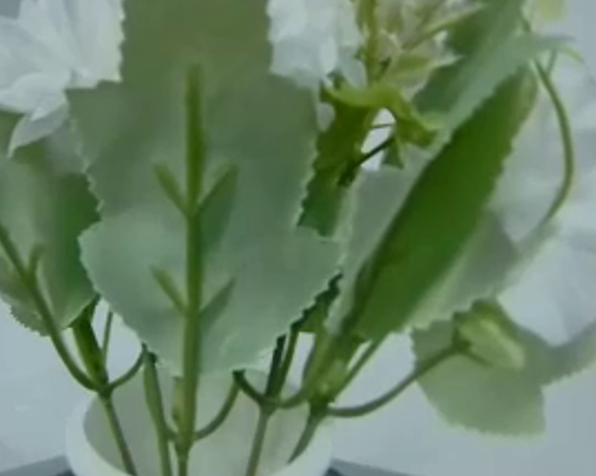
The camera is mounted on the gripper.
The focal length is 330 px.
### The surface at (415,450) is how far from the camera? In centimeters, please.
Around 37.3 cm

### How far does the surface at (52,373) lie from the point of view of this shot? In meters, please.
Around 0.637 m

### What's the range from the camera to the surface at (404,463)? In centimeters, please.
Around 37.6 cm

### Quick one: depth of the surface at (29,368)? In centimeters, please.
Around 60.5 cm

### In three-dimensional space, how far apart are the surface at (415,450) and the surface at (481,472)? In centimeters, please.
Around 8.7 cm

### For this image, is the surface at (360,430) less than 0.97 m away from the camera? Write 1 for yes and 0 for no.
1

